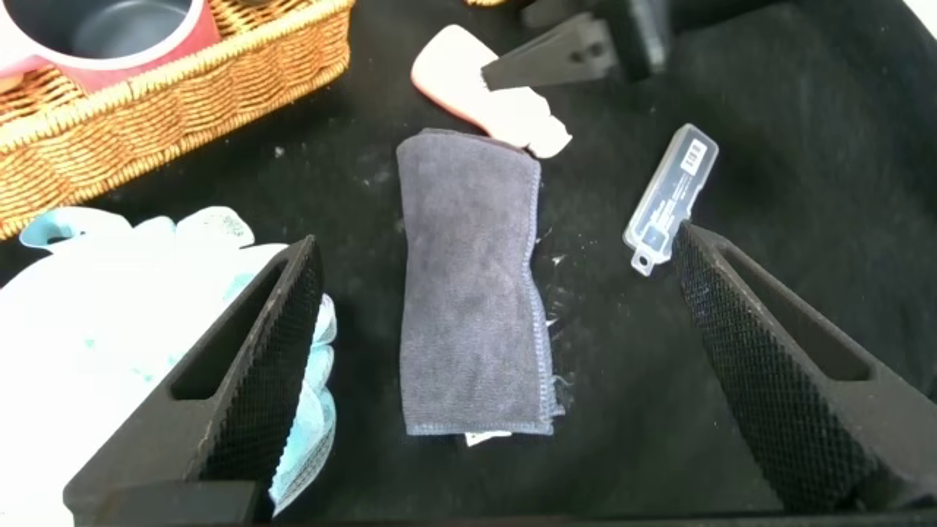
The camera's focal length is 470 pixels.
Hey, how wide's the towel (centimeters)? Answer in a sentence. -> Side to side, the width of the towel is about 7.8 cm.
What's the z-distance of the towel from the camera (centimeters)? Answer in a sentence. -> The camera is separated from the towel by 27.3 cm.
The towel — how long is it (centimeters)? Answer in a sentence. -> End to end, the towel spans about 17.5 cm.
